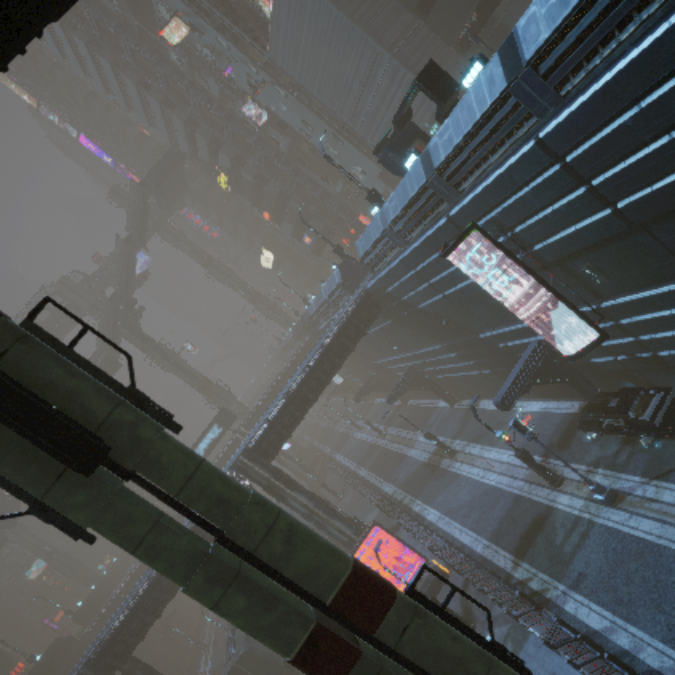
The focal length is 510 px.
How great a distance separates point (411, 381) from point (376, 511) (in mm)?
10722

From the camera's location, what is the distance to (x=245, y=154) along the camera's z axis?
55937 millimetres

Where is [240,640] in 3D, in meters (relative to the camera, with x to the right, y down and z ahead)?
(-6.62, 21.00, 34.48)

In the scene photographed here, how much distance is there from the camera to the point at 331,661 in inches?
371

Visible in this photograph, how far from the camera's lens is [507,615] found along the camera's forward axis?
791 inches

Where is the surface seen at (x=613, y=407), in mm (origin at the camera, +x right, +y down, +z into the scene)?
(11017, 2818, 19827)

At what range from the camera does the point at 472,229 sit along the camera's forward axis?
18000mm

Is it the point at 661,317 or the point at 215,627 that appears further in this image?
the point at 215,627

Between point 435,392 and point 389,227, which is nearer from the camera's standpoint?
point 389,227

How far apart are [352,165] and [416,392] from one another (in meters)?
21.8

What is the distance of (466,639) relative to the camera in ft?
33.4

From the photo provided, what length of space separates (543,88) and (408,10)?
75.0 ft

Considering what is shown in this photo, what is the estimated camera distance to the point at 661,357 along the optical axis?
58.9 ft

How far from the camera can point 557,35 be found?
37.5 ft

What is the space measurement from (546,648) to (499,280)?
13.8m

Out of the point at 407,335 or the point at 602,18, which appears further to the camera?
the point at 407,335

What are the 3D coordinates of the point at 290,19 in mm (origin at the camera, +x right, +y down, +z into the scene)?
(-2915, -20138, 34015)

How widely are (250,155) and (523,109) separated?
46.3 metres

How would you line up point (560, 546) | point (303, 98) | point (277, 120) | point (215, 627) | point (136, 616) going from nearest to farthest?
point (560, 546) < point (136, 616) < point (303, 98) < point (277, 120) < point (215, 627)

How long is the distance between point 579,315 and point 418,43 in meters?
21.4

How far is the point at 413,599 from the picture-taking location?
10167mm

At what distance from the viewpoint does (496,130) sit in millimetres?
15148

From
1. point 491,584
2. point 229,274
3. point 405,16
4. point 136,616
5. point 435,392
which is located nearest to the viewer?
point 491,584
